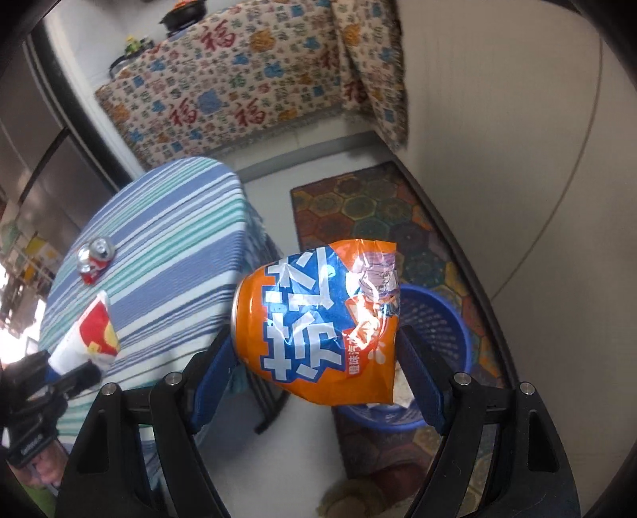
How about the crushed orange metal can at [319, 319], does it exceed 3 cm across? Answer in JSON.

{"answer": true}

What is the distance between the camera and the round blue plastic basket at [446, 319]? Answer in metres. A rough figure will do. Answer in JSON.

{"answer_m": 0.38}

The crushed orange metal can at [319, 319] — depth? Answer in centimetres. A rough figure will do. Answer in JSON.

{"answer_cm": 10}

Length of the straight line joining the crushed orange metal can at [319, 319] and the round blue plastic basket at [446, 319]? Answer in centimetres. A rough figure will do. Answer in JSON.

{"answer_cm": 36}

